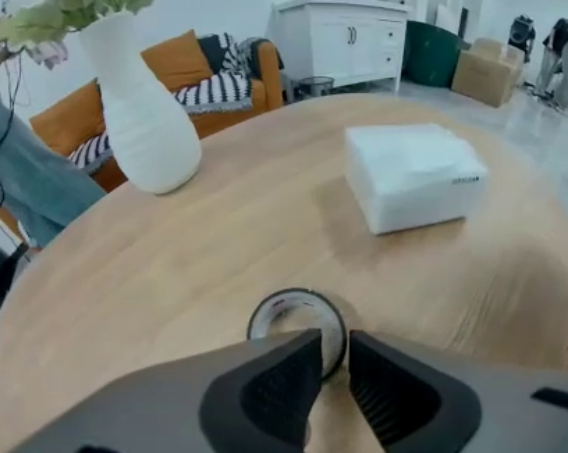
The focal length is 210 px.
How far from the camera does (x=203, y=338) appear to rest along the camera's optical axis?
0.439 feet

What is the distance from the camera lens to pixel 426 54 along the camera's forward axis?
151.9cm

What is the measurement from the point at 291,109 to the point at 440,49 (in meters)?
2.44

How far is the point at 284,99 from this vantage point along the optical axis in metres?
1.75

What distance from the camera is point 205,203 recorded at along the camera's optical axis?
225 millimetres

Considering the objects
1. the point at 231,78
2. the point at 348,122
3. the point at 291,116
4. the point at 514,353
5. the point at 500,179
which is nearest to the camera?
the point at 514,353

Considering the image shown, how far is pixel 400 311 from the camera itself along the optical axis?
0.11m

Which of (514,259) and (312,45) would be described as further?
(312,45)

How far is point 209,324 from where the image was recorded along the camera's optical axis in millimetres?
139

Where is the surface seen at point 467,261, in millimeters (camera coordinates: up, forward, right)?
(-27, 119, 137)

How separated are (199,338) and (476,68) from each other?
9.234 ft

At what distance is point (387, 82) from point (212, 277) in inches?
93.80

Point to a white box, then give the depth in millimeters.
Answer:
(412, 175), 120 millimeters

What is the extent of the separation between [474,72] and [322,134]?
2.56m

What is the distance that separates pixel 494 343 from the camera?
7.9 cm

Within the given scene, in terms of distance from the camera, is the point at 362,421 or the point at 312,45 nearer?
the point at 362,421

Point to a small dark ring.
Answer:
[287,306]

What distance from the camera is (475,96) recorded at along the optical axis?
4.705 ft

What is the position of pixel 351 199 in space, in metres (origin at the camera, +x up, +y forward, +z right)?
(0.026, 0.185, 0.061)

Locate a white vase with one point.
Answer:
(141, 117)
